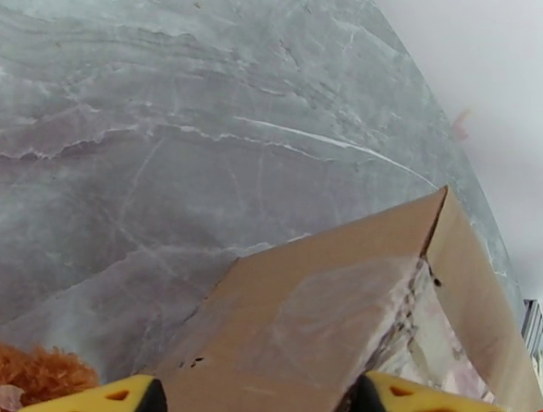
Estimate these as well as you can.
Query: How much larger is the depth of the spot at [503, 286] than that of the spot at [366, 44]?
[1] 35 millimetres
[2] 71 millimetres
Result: 2
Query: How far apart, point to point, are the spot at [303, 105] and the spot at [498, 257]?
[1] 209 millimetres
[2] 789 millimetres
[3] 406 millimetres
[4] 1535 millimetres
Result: 3
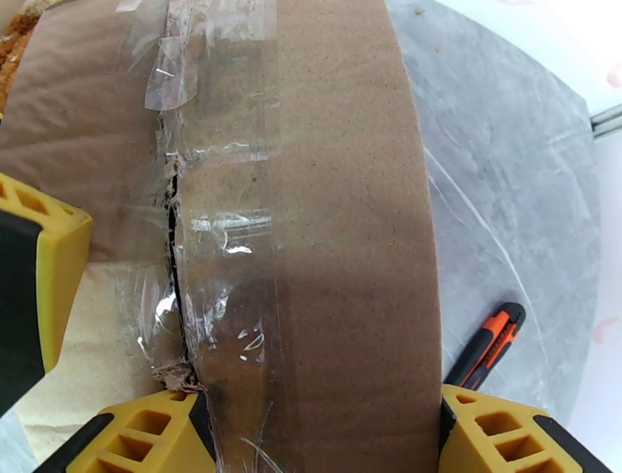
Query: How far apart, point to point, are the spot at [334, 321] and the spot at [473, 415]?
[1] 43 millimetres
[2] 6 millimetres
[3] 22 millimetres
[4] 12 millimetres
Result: 1
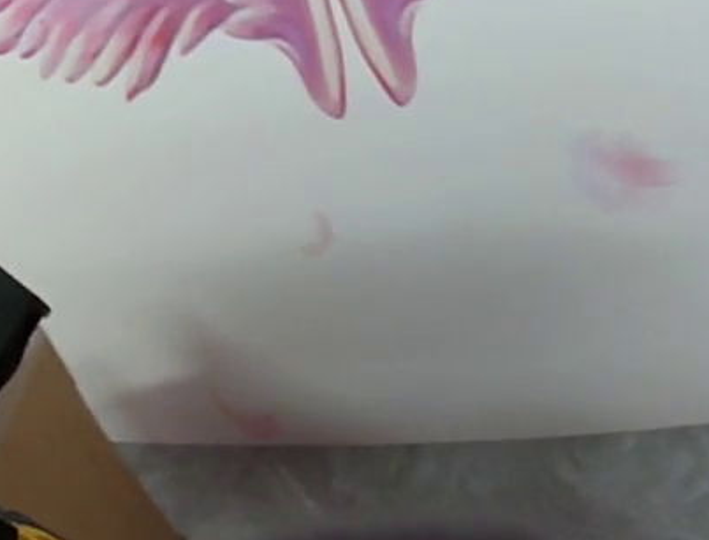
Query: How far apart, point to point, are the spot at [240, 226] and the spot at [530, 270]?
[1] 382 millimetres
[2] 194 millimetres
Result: 2
